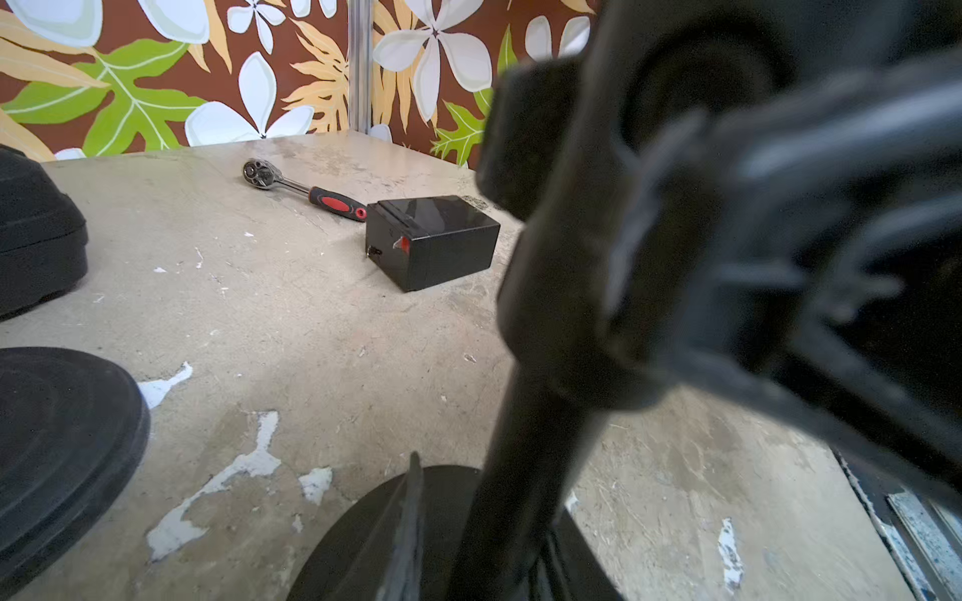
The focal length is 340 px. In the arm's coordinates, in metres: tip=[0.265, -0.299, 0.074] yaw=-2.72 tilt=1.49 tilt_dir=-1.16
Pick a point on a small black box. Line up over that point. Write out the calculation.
Small black box: at (429, 241)
Where the gripper would land: (448, 589)
Gap right in the image ≈ -0.037 m
Gap up in the image ≈ 0.187 m
Image right, in the arm's axes = (cos(yaw), sin(yaw)) = (cos(-2.72), sin(-2.72)) = (-0.912, -0.409)
Image up, in the arm's axes = (-sin(yaw), cos(yaw)) = (0.409, -0.912)
Move = gap right × image right + gap up × image up = -0.037 × (-0.912, -0.409) + 0.187 × (0.409, -0.912) = (0.110, -0.155) m
Target = tip + move = (0.265, -0.299) + (0.110, -0.155) = (0.375, -0.454) m
Distance to move = √(0.110² + (-0.155)²) = 0.190 m
Already lined up (within 0.02 m)? 0.190 ≥ 0.02, so no
